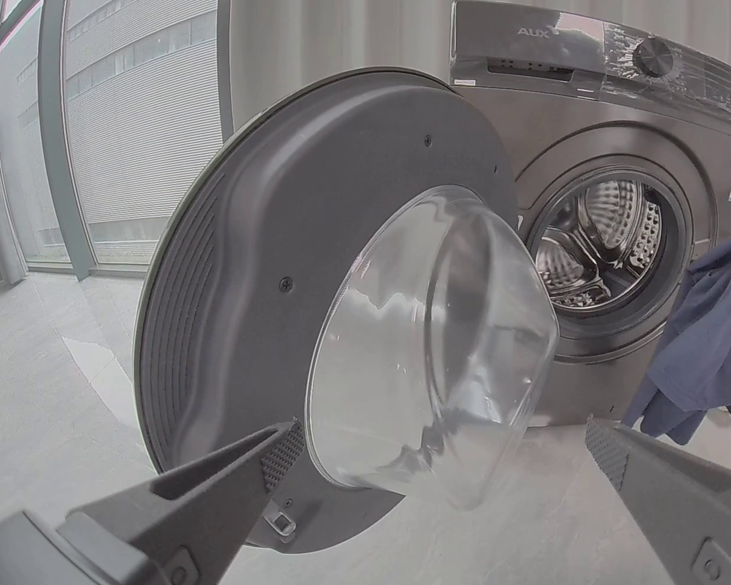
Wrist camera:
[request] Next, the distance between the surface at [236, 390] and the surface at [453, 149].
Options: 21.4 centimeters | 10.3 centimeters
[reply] 21.4 centimeters
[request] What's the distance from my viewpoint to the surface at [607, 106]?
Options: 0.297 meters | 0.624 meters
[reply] 0.297 meters
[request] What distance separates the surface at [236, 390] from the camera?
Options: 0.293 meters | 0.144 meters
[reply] 0.144 meters
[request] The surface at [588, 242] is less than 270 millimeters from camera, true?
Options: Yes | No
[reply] No
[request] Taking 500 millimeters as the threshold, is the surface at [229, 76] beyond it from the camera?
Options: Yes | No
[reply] Yes
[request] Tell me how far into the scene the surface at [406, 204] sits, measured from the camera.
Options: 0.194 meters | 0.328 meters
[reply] 0.194 meters
